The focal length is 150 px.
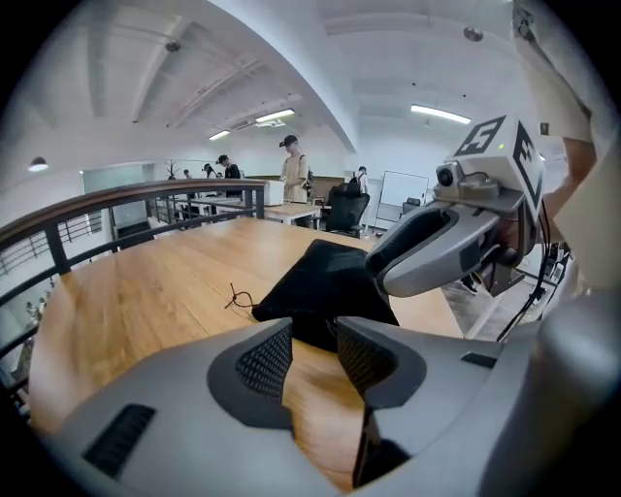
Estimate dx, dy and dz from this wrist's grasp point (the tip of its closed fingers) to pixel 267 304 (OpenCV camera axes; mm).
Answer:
(-76, 36, 104)

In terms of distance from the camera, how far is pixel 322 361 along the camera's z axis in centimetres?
16.0

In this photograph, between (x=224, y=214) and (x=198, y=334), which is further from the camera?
(x=224, y=214)

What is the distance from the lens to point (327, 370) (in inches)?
5.86

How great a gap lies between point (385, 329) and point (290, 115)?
16.943 feet

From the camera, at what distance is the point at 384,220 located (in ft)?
12.65

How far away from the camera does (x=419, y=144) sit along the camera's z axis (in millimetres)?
2816

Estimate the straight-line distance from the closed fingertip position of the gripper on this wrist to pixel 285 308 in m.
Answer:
0.12

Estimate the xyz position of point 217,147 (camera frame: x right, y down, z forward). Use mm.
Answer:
(-4065, -4354, 5045)

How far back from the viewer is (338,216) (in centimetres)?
185.1

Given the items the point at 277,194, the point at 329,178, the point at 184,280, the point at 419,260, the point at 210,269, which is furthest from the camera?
the point at 329,178

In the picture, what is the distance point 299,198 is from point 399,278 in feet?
6.90

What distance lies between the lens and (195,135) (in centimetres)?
390.7

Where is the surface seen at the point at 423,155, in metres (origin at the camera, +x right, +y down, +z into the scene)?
(2.898, -2.350, 2.880)

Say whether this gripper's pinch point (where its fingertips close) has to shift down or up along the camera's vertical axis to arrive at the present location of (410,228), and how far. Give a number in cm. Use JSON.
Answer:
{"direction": "up", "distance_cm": 7.1}

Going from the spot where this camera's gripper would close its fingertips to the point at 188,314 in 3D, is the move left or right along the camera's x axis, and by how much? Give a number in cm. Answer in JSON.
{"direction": "left", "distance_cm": 21.1}

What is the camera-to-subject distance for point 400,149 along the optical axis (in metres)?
3.08

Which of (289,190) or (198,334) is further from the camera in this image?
(289,190)

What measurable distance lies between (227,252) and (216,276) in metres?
0.13

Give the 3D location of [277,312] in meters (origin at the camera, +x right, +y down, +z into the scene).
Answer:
(-0.050, 0.096, 0.201)

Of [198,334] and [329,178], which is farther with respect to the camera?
[329,178]

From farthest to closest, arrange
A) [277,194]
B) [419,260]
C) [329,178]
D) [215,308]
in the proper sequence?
[329,178]
[277,194]
[215,308]
[419,260]

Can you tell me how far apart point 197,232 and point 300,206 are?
1.35m

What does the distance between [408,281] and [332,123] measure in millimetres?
2850

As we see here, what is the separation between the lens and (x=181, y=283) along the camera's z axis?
25.2 cm

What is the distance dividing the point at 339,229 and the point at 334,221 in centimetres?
12.5

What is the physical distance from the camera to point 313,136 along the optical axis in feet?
13.07
